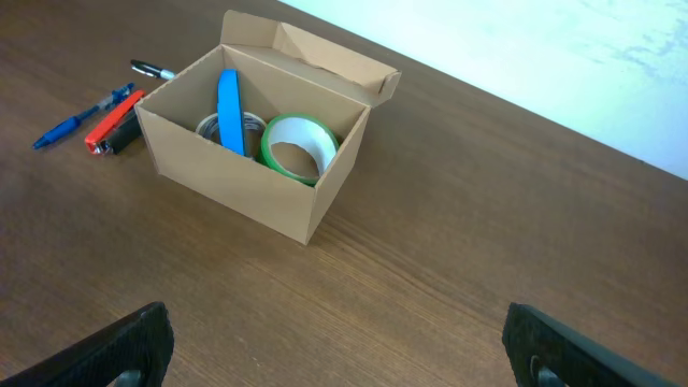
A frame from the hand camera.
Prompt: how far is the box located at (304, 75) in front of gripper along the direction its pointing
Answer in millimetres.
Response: 355

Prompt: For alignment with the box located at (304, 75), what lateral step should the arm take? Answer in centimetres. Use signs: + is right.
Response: -4.5

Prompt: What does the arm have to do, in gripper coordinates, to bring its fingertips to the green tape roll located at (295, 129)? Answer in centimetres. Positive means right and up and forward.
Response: (-5.7, -3.3, 33.4)

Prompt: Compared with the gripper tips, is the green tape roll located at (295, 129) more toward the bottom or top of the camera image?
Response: Top.

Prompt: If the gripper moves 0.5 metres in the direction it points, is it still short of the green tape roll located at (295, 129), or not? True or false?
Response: False.

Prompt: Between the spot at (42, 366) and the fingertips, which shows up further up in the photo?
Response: The fingertips.

